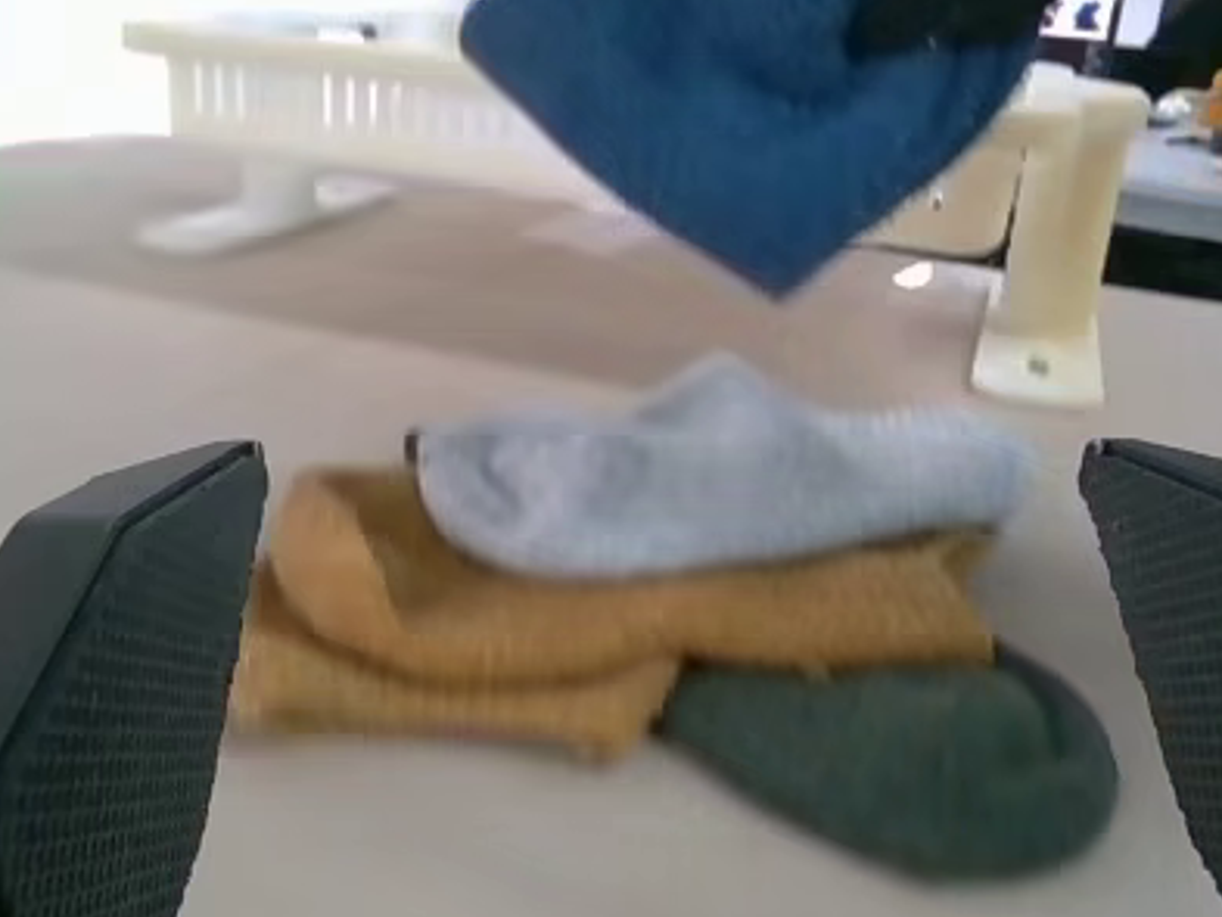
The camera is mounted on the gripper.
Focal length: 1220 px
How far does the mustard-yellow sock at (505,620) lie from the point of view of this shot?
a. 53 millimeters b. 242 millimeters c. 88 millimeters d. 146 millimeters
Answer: b
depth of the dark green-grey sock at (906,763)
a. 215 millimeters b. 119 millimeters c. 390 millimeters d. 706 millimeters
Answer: a
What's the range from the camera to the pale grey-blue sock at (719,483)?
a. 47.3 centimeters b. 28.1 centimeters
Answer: b
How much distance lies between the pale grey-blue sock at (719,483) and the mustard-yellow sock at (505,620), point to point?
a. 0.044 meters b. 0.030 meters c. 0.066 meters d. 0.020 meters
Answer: c
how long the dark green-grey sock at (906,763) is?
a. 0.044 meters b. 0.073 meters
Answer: b
